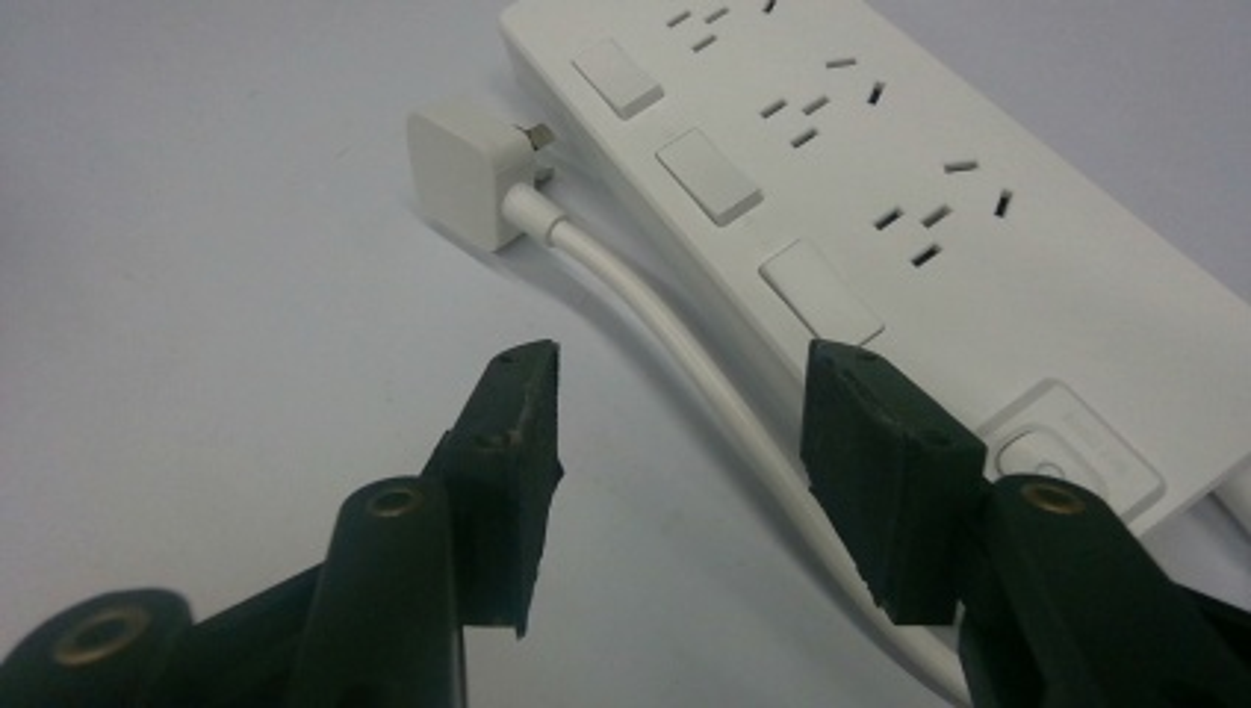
Input: Report x, y, z in cm for the power strip, relative to the camera, with axes x right, y down, z forward.
Output: (5.8, -3.3, 15.5)
Input: Estimate the camera-relative 3D coordinates of the plug. Units: cm. Axes: x right, y down, z forward.
Output: (-4.1, -5.3, 17.0)
Input: Hey, could you tell me where the switch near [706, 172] sits relative to the gripper camera? Give me x, y, z in cm, with the axes defined as x right, y down, z forward.
Output: (2.1, -4.7, 16.6)
